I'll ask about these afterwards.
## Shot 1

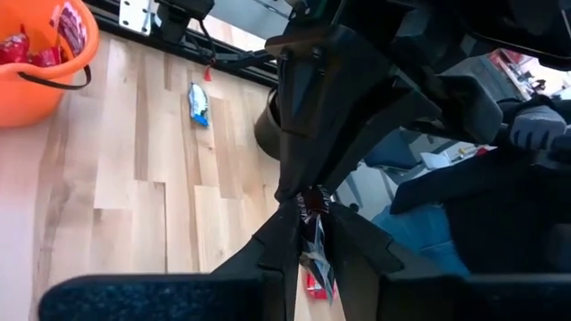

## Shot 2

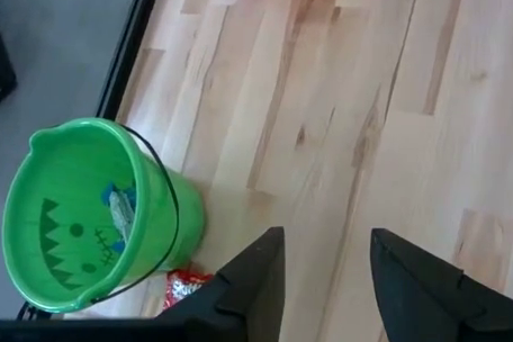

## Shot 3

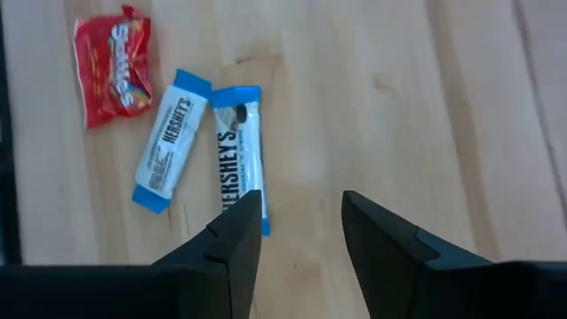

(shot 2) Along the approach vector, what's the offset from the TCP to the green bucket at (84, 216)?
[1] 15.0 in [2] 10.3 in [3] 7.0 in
[2] 10.3 in
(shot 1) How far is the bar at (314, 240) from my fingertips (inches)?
0.7 in.
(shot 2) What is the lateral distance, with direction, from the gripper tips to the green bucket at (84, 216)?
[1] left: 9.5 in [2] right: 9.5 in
[1] left: 9.5 in
